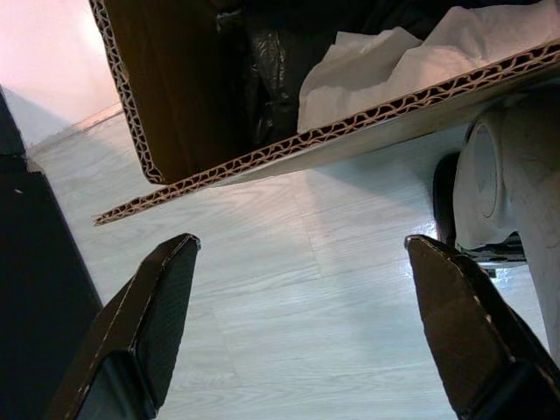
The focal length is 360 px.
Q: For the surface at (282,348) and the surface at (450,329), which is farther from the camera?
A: the surface at (282,348)
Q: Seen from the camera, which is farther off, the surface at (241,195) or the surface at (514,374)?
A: the surface at (241,195)
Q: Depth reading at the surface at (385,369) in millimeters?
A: 633mm
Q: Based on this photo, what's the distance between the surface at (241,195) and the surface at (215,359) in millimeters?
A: 351mm
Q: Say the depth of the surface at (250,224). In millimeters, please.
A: 659mm
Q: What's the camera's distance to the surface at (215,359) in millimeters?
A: 736mm
